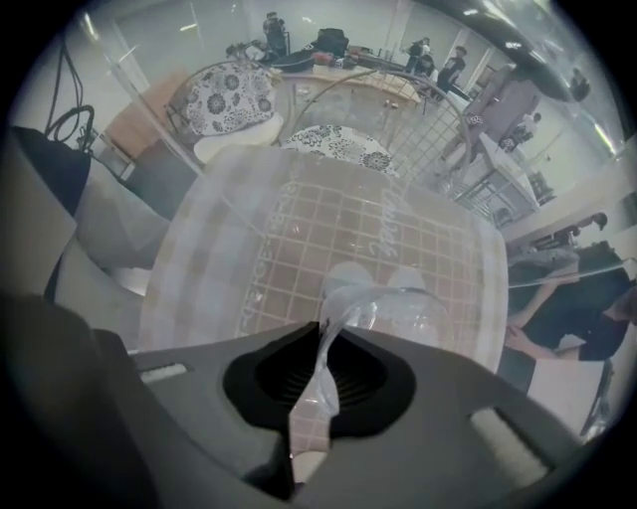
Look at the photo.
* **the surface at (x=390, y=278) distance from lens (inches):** 6.9
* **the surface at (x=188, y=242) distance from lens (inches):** 6.9
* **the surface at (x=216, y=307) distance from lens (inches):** 6.2
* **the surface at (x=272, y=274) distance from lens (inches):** 6.7
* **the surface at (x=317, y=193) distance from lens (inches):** 7.9
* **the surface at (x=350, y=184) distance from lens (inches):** 8.2
